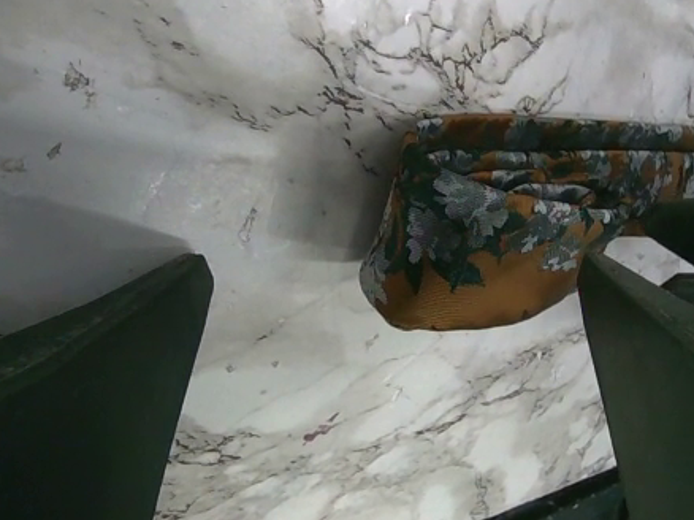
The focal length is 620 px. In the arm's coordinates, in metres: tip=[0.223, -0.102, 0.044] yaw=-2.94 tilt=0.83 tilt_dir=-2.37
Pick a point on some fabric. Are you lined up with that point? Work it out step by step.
Fabric: at (499, 205)
Spot straight below the gripper: (313, 216)
Gap right in the image ≈ 0.027 m
Gap up in the image ≈ 0.011 m
Image right, in the arm's axes = (cos(yaw), sin(yaw)) = (cos(-2.94), sin(-2.94)) = (-0.980, -0.200)
Image up, in the arm's axes = (-sin(yaw), cos(yaw)) = (0.200, -0.980)
Move = gap right × image right + gap up × image up = 0.027 × (-0.980, -0.200) + 0.011 × (0.200, -0.980) = (-0.024, -0.016) m
Target = tip + move = (0.223, -0.102) + (-0.024, -0.016) = (0.199, -0.118) m
Length of the move = √((-0.024)² + (-0.016)²) = 0.029 m
Lined up (within 0.02 m)? 0.029 ≥ 0.02, so no
